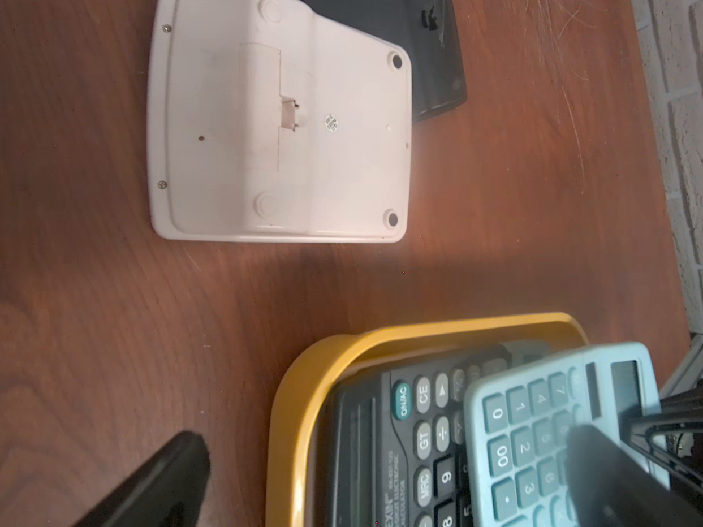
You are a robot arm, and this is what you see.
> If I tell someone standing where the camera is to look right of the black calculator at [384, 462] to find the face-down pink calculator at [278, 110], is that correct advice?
No.
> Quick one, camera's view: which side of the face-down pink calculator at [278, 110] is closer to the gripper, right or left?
Right.
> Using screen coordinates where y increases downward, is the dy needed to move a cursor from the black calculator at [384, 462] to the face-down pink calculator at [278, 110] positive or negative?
Negative.
